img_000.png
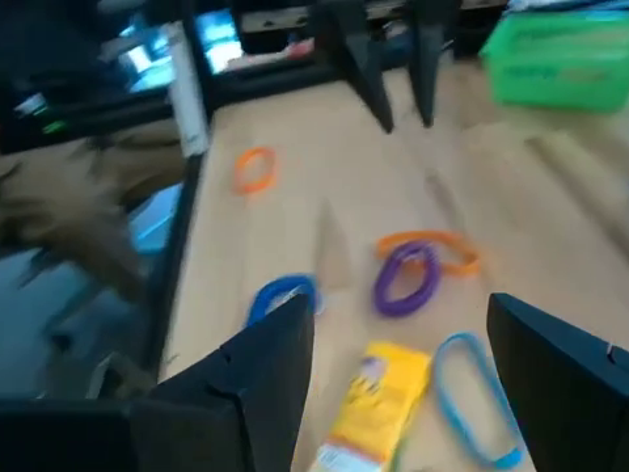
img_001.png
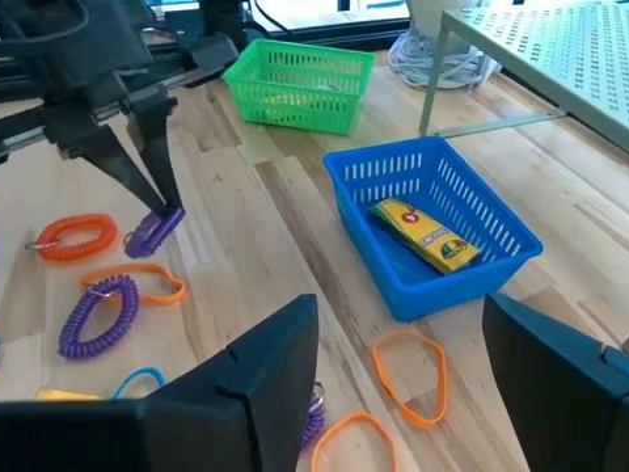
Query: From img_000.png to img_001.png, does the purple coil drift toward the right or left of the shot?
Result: left
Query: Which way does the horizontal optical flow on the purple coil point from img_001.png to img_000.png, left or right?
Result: right
